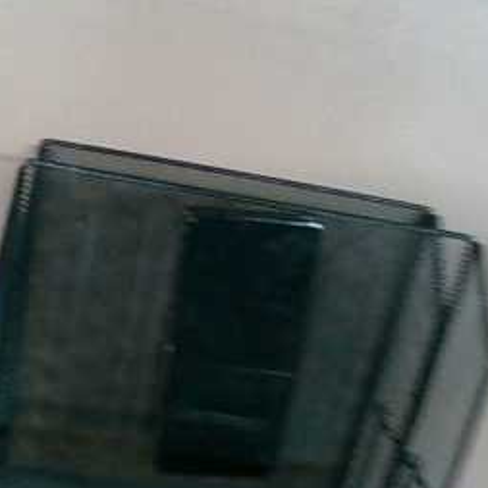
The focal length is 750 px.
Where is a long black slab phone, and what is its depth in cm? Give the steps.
Position in the image: (240, 338)
Edges: (169, 335), (300, 357)
Apparent size = sqrt((300 - 169)^2 + (357 - 335)^2) = 133 px
Physical size: about 8.7 cm
Depth = focal length * physical size / apparent size = 750 * 8.7 / 133 = 49.1 cm
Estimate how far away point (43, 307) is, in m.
0.47
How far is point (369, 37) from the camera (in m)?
0.42
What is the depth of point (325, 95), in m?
0.43
